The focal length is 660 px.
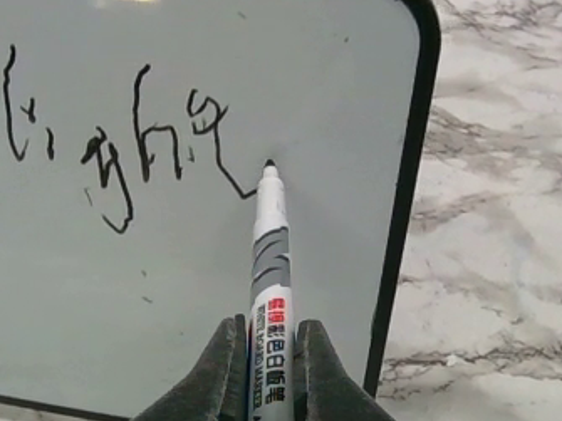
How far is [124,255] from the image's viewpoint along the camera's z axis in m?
0.24

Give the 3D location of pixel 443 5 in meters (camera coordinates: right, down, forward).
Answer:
(0.125, -0.156, 0.508)

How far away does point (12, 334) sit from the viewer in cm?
27.7

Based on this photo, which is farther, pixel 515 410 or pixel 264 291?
pixel 515 410

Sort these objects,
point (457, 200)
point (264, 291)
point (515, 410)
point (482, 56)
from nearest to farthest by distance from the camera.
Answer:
point (264, 291) → point (515, 410) → point (457, 200) → point (482, 56)

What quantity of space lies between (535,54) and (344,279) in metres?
0.33

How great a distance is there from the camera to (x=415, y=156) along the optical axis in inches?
7.75

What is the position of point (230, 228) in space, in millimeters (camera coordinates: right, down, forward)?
(-17, 6, 224)

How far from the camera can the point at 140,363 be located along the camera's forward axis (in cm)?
27.2

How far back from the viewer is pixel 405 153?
197 millimetres

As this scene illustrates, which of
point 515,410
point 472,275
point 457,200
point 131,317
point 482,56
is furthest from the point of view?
point 482,56

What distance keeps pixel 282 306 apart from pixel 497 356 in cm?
22.8

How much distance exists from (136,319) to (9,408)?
0.12 meters

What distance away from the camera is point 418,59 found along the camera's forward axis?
18.0 cm

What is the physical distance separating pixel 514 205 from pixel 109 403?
25.6 centimetres

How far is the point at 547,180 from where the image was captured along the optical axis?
40.4 cm

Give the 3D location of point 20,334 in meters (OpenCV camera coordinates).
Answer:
(-0.109, 0.052, 0.276)

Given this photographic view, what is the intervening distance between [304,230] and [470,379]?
162 millimetres

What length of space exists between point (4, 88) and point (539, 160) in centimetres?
32.3

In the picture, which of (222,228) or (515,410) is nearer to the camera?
(222,228)

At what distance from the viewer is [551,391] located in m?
0.32

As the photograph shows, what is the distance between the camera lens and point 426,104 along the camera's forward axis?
0.19 metres

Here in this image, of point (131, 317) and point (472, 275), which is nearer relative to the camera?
point (131, 317)
